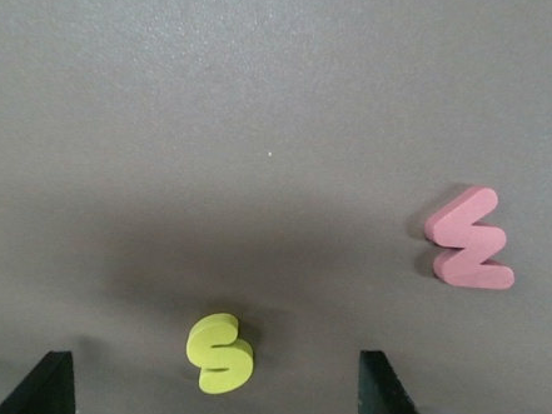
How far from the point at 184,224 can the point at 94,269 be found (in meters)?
0.034

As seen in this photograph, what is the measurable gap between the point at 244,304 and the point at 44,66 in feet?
0.337

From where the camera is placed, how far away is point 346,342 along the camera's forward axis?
17.4 centimetres

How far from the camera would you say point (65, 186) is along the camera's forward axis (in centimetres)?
15.6

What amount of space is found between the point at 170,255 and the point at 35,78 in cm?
7.3

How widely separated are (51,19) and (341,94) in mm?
96

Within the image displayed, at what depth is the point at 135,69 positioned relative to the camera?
5.98 inches

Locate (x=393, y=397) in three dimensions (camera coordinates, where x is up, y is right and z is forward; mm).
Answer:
(-47, 29, 125)

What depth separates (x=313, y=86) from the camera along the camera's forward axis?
0.519 feet

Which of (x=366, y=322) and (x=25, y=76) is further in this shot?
(x=366, y=322)

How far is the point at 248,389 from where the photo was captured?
174mm

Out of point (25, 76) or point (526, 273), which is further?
point (526, 273)

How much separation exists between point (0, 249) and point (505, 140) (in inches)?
6.84

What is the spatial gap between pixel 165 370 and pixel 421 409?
9.2 cm

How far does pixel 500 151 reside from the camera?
167 mm

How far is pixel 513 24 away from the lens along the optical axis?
0.161m

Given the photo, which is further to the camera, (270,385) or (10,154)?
(270,385)

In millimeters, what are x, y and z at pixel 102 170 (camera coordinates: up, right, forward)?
(12, -57, 156)

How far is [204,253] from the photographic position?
0.164 m

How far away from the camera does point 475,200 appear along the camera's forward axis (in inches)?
6.37

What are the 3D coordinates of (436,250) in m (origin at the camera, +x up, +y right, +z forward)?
(-0.015, 0.055, 0.171)
